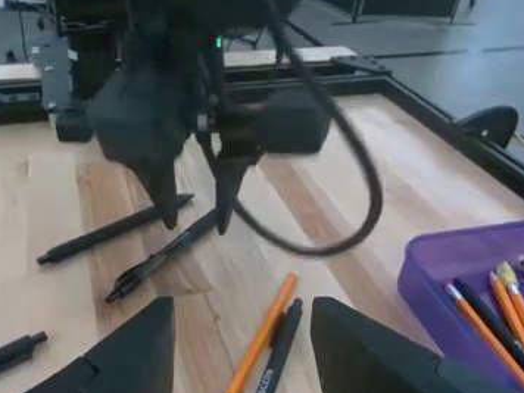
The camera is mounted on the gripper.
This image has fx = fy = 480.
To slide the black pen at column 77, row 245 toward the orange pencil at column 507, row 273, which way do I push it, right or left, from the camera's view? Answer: Right
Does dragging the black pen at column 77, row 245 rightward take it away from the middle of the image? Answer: No
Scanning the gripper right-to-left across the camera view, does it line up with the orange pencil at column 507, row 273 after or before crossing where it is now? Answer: Before
